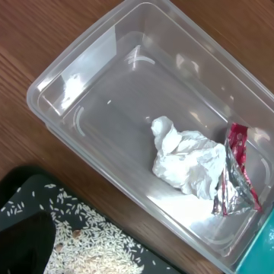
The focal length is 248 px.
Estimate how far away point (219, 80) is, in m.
0.324
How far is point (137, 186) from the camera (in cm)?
33.1
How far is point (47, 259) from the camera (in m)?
0.092
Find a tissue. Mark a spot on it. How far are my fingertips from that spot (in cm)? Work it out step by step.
Where the fingertips would meet: pixel (171, 225), depth ≈ 9.5 cm
Tissue: pixel (184, 159), depth ≈ 31.2 cm
Forward = object depth - fingertip depth = 31.2 - 9.5 = 21.7 cm
Right of the fingertips ≈ 1.5 cm
Down from the fingertips ≈ -0.6 cm
Distance = sqrt(forward^2 + right^2 + down^2) = sqrt(21.7^2 + 1.5^2 + (-0.6)^2) = 21.8 cm
